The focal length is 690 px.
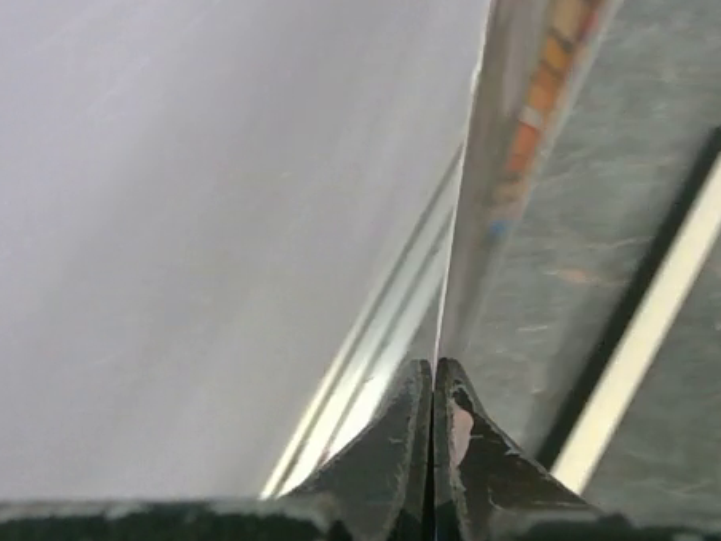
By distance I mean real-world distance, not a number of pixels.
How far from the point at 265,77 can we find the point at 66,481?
294mm

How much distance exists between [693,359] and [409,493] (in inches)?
19.56

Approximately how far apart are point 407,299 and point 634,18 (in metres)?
0.340

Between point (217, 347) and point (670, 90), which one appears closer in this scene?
point (217, 347)

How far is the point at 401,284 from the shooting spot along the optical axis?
2.118 ft

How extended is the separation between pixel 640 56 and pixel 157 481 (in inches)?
21.59

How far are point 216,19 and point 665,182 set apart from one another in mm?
378

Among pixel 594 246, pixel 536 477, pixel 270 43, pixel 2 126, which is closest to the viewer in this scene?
pixel 536 477

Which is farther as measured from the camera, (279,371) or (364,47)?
(279,371)

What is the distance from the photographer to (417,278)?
0.640m

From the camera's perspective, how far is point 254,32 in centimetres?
45.1

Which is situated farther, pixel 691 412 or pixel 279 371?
pixel 279 371

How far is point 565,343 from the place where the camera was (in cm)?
55.1

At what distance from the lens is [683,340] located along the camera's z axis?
514 mm

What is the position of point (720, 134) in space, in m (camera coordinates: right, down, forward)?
(0.306, -0.116, 0.556)

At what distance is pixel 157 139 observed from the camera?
16.71 inches

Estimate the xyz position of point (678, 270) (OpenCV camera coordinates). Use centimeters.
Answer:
(25.7, 0.0, 53.1)

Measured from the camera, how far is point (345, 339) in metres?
0.662

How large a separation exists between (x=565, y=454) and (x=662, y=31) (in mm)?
395

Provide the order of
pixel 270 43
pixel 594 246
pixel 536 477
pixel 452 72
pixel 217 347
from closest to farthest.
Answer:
pixel 536 477 → pixel 270 43 → pixel 217 347 → pixel 594 246 → pixel 452 72

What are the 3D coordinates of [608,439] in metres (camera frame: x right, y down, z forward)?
(0.192, 0.131, 0.512)

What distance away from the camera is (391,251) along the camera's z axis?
2.230 ft

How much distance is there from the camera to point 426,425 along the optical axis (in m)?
0.104
